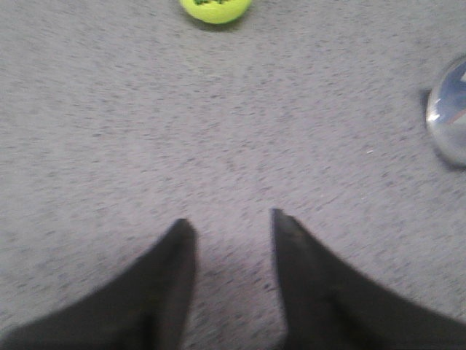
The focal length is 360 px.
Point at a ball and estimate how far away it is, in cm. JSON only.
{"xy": [211, 11], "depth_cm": 27.7}
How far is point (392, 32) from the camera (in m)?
0.329
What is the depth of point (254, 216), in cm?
22.4
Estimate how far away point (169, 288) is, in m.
0.088
